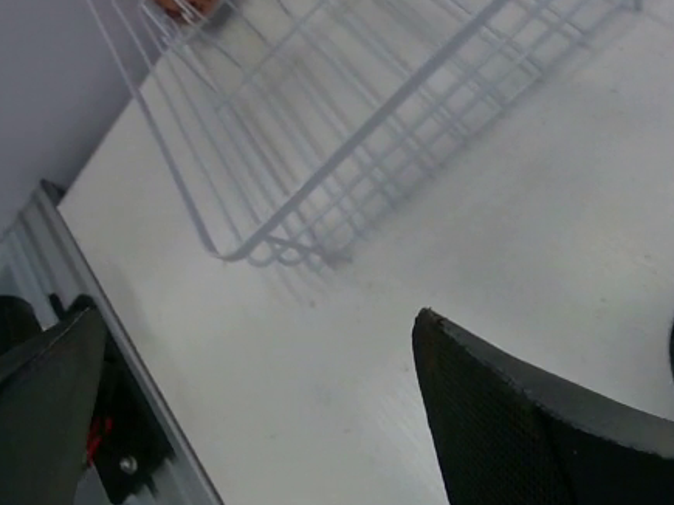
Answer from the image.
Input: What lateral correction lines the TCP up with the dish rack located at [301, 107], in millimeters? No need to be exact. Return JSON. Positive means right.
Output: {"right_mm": 35}
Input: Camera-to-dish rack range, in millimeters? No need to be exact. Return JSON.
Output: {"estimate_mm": 504}
